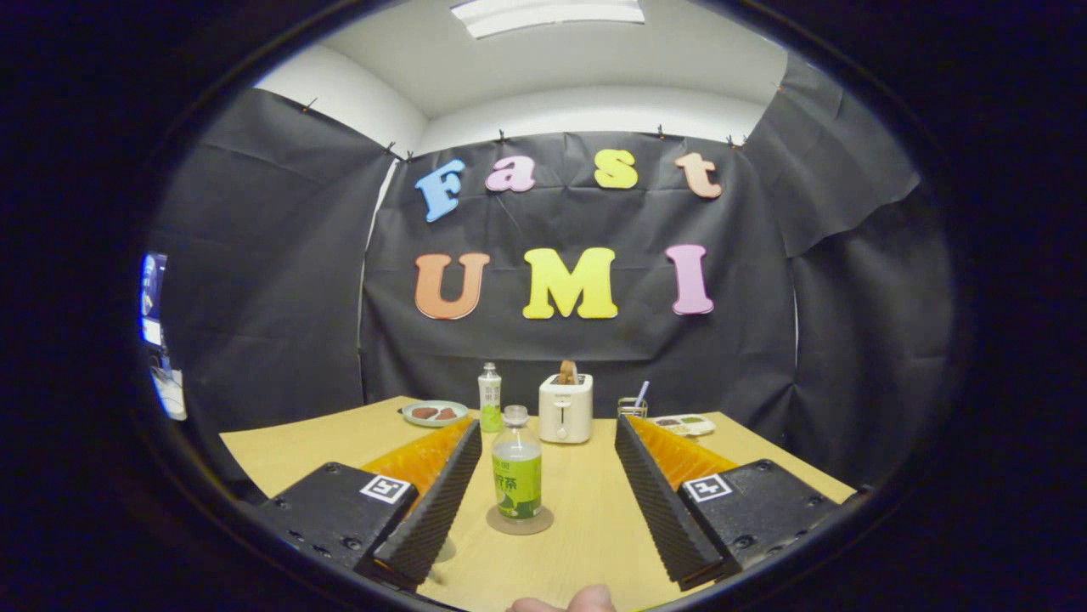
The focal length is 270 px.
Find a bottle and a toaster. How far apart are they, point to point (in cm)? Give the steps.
Bottle: at (518, 466), depth ≈ 27.1 cm
Toaster: at (565, 409), depth ≈ 58.7 cm
Difference across the image ≈ 8.4 cm
Depth difference = 58.7 − 27.1 = 31.6 cm
Distance = √(difference across the image² + depth difference²) = √(8.4² + 31.6²) = 32.7 cm
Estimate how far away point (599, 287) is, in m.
0.917
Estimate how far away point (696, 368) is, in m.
0.797
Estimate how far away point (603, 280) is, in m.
0.917
